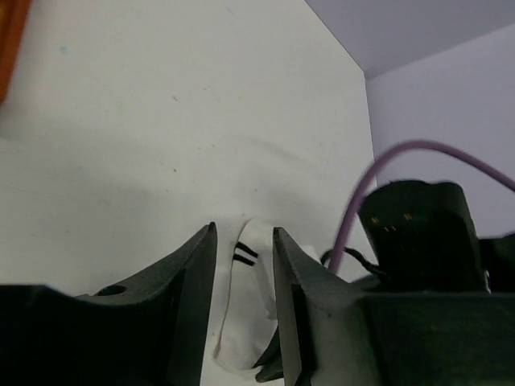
**In the direction the fingers point, how far is the white sock ahead of the jaws in cm?**
2.9

